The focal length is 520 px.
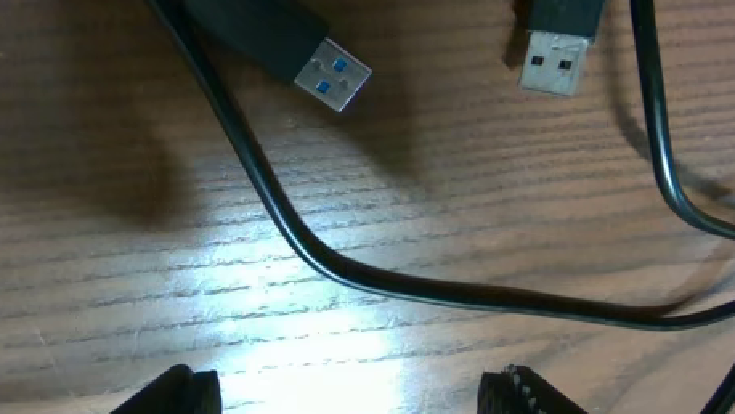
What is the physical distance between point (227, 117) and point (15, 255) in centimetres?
5.7

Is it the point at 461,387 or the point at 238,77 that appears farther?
the point at 461,387

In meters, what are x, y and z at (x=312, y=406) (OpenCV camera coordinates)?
(-0.016, 0.056, 0.145)

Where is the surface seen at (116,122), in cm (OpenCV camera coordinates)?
(-5.3, -1.8, 10.9)

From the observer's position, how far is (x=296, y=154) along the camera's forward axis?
0.394 feet

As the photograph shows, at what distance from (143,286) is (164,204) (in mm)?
21

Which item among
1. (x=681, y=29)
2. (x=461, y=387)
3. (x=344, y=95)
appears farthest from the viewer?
(x=461, y=387)

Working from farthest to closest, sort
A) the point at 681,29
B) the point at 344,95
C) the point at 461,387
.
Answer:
the point at 461,387, the point at 681,29, the point at 344,95

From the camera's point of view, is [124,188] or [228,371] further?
[228,371]

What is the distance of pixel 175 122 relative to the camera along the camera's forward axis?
0.112 m

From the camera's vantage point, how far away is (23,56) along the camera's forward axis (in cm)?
10.1

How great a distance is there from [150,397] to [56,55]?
70 mm

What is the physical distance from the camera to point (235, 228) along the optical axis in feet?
0.402

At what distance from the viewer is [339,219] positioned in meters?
0.128

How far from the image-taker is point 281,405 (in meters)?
0.143

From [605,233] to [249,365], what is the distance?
105 millimetres

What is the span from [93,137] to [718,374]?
0.206 m

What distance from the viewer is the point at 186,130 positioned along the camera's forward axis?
0.113m

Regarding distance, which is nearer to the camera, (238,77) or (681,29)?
(238,77)

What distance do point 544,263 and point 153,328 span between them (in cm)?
10.5

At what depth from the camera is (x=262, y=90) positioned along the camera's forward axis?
114 mm

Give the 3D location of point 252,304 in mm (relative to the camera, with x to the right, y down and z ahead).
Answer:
(-29, 24, 130)

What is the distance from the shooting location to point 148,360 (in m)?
0.129
